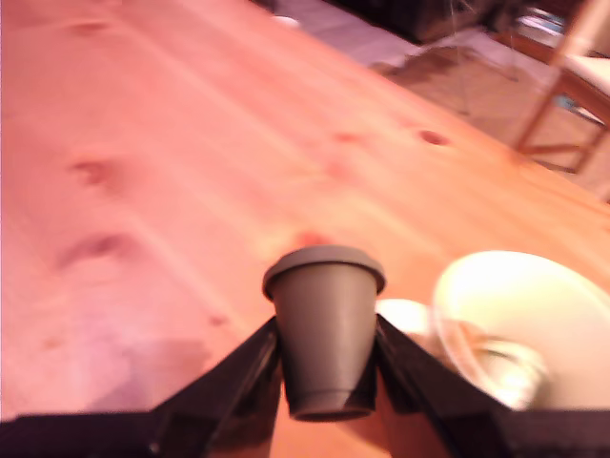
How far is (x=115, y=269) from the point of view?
247 millimetres

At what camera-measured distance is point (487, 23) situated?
266.0 centimetres

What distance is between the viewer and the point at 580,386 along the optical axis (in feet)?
0.63

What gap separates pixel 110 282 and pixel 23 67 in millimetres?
246

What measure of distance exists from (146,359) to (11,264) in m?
0.10

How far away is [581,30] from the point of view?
7.819 feet

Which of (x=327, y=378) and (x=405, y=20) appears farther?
(x=405, y=20)

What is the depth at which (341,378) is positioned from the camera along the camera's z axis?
103 millimetres

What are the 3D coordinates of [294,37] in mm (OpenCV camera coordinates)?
(-16, -223, 495)

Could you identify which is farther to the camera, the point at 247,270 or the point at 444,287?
the point at 247,270

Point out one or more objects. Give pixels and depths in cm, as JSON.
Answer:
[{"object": "small grey flanged coffee capsule", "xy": [324, 329], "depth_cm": 10.7}]

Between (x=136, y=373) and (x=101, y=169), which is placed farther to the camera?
(x=101, y=169)

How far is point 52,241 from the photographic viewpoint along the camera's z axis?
0.25 meters

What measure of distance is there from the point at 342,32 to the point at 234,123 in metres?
2.17

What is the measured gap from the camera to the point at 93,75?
1.228 ft

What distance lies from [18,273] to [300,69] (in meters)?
0.32

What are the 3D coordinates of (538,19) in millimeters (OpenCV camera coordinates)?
(1409, -1298, 2631)

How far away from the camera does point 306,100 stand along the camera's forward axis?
408 mm
